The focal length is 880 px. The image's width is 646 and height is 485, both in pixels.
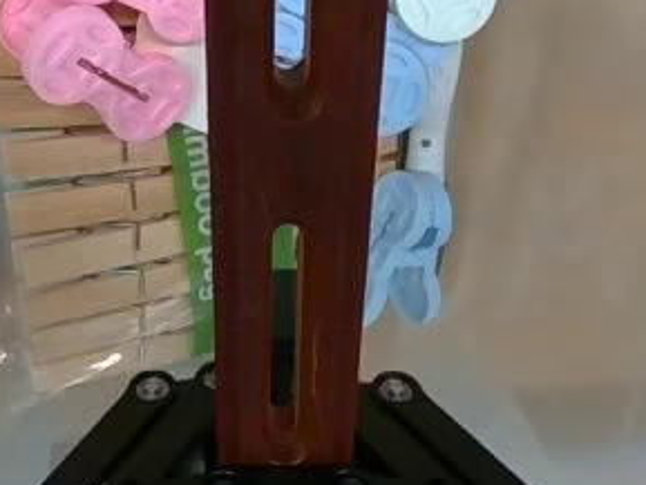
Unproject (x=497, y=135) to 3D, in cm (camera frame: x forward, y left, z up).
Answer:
(29.4, -5.6, 3.5)

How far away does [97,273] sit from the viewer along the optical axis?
25.3 centimetres

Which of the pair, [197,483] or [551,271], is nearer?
[197,483]

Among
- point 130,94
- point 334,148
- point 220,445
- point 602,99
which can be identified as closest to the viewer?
point 334,148

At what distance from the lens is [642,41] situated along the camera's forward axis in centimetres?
28.3

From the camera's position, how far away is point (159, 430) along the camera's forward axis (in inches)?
5.51

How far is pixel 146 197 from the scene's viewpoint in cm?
24.7

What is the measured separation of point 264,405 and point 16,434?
230mm

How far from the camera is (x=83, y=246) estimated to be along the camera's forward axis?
9.70 inches

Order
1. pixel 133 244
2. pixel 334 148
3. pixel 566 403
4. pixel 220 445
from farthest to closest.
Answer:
1. pixel 566 403
2. pixel 133 244
3. pixel 220 445
4. pixel 334 148

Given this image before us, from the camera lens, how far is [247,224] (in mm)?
112

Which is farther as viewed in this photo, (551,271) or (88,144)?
(551,271)

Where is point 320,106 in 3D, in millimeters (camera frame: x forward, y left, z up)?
(105, 0, 16)

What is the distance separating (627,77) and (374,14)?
0.694 feet

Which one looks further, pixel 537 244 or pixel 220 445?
pixel 537 244

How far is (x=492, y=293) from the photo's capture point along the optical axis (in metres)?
0.332

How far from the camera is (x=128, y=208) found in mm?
247

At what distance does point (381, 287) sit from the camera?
0.278 meters

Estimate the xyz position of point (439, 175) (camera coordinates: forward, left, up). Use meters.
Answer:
(0.282, -0.036, 0.021)

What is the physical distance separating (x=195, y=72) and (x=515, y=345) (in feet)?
0.599

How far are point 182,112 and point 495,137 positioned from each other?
0.113 meters

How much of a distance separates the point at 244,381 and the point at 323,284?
0.020 m

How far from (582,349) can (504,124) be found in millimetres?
109
